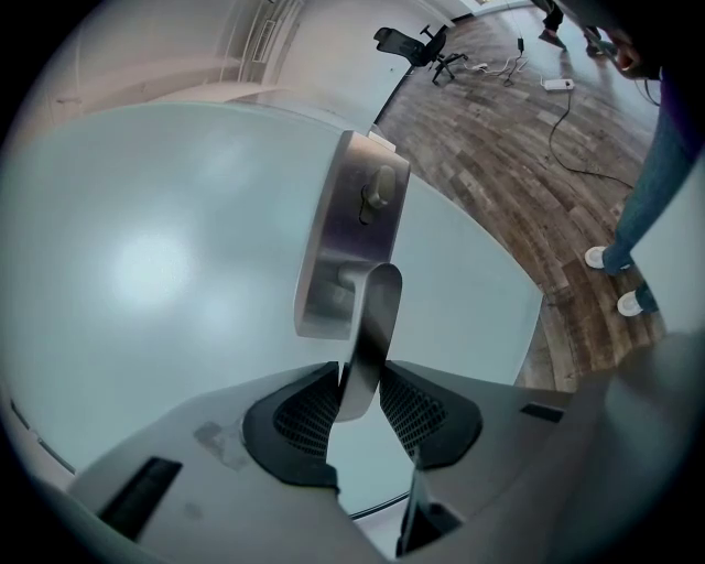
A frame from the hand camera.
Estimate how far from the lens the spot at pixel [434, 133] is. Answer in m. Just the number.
1.446
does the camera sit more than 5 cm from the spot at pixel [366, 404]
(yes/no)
yes
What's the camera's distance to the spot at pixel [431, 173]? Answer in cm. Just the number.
144.8
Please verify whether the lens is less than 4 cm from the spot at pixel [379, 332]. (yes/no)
no
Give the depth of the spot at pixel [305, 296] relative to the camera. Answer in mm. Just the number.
126
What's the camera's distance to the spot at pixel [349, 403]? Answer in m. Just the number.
0.085
